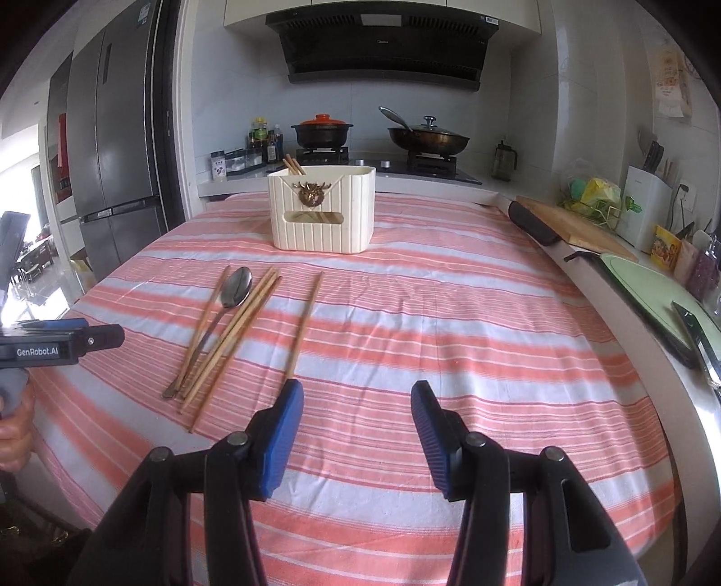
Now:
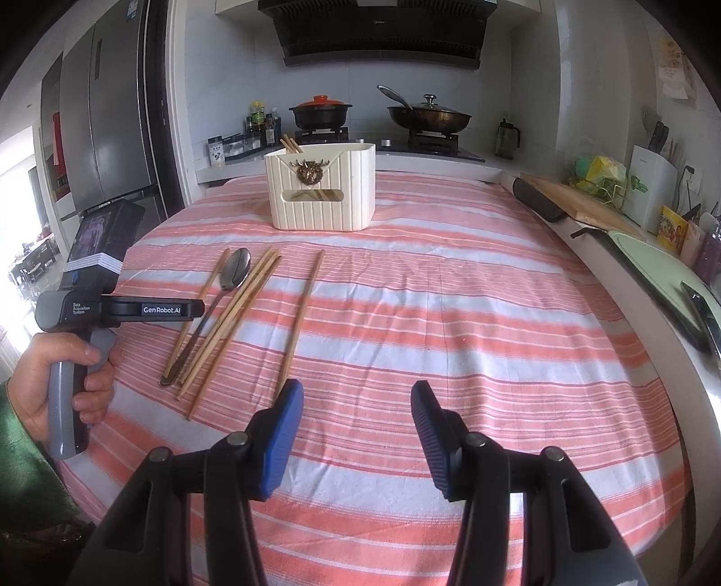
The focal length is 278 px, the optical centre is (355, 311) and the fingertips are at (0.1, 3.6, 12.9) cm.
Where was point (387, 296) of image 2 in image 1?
[384, 319]
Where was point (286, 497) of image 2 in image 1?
[286, 509]
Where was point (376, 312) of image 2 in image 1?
[373, 335]
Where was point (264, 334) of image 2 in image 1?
[264, 353]
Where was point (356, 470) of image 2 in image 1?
[353, 484]
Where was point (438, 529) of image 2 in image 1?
[431, 540]
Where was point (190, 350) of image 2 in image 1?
[192, 365]
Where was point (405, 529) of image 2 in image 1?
[399, 539]
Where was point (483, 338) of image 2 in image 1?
[476, 360]
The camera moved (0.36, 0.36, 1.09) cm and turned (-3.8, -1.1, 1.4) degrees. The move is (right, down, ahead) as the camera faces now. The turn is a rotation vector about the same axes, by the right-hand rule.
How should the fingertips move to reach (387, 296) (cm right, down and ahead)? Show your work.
In image 1: (384, 319)
Lens distortion: small
Corrected for the turn = (384, 319) rotated by (3.8, 1.1, -1.4) degrees = (389, 300)
Shift in y = 300 - 296 = 4 px, too small to triangulate
Depth by eye ≈ 28.6 cm
Right of the camera = (x - centre x) * depth / focal length = (387 - 355) * 28.6 / 278 = 3.3 cm
Down from the camera = (y - centre y) * depth / focal length = (296 - 311) * 28.6 / 278 = -1.5 cm
From the fingertips = (right, down, depth) - fingertips = (3.3, -1.5, 28.6) - (0.1, 3.6, 12.9) = (3.2, -5.1, 15.7) cm
Between the fingers? no
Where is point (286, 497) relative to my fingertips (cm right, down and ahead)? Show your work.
In image 1: (286, 509)
Lens distortion: too large to triangulate
Depth by eye ≈ 13.2 cm
Right of the camera ≈ -4.1 cm
Down from the camera ≈ 10.9 cm
From the fingertips = (right, down, depth) - fingertips = (-4.1, 10.9, 13.2) - (0.1, 3.6, 12.9) = (-4.2, 7.3, 0.3) cm
Between the fingers? no
